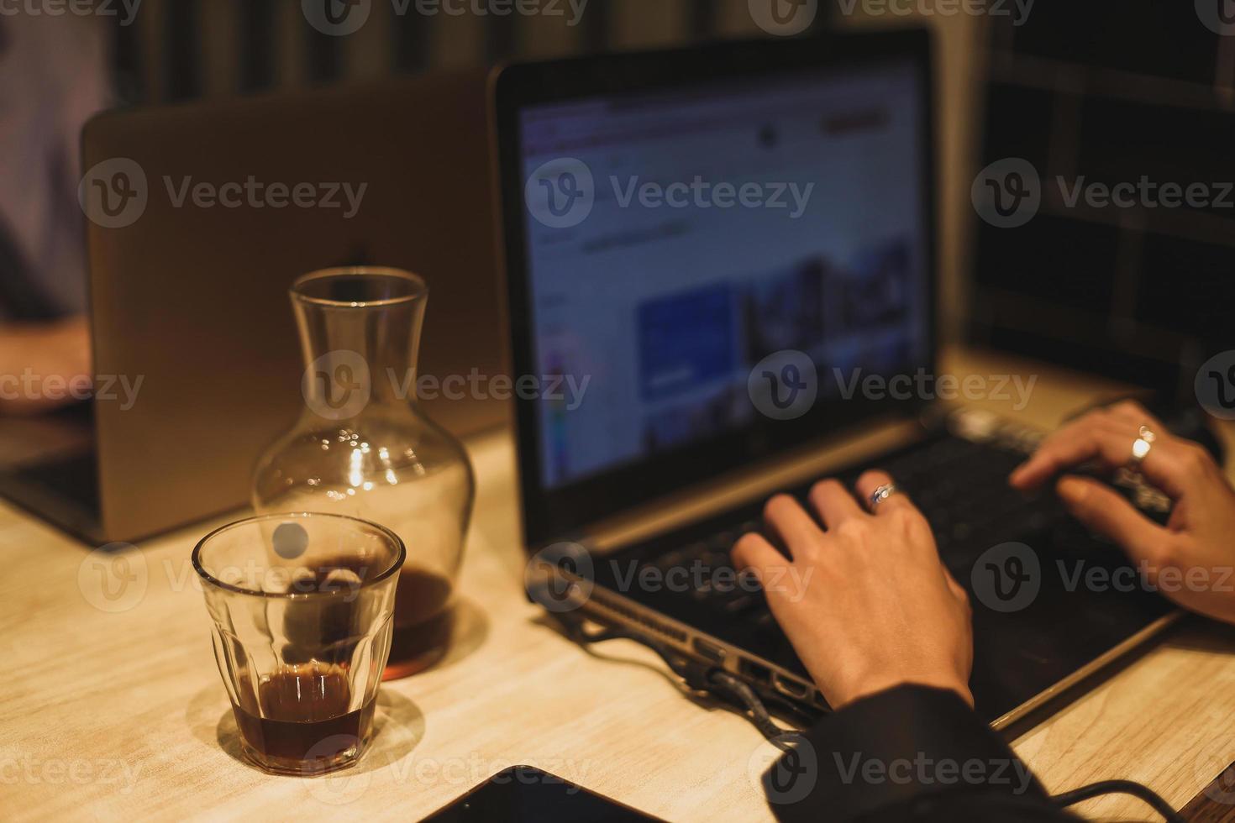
Work out how far the glass carafe near (375, 446) is from the camera's viewpoint. Answer in a sentence.
The picture puts the glass carafe near (375, 446) at a depth of 73.4 centimetres.
The drinking glass near (302, 633) or the black laptop near (764, 352): which one is farther away from the camera? Answer in a sentence.
Looking at the drinking glass near (302, 633) and the black laptop near (764, 352), the one further back is the black laptop.
how far away is the spot at (1164, 574) from the camera in this shot
Answer in a sentence.
The spot at (1164, 574) appears at a camera distance of 75.7 centimetres.
How much distance separates the camera from the laptop keyboard near (930, 485)? Tell me briefly.
The depth of the laptop keyboard near (930, 485) is 86.5 centimetres.
What is the distance between the camera and the spot at (265, 212)? Answer in a sentence.
From the lens, the spot at (265, 212) is about 79.6 centimetres away.
What depth would a depth sensor at the camera report for the spot at (933, 457)? Answer in a sentence.
From the lens, the spot at (933, 457) is about 90.4 centimetres away.
Can you tell how far the spot at (96, 134) is from the camera? Answer in a sentence.
Along the camera's viewing axis, the spot at (96, 134) is 73.7 centimetres out.
Distance between the spot at (96, 134) and the laptop keyboard near (930, 485) please
Answer in a sentence.
The laptop keyboard near (930, 485) lies at a distance from the spot at (96, 134) of about 39.1 centimetres.
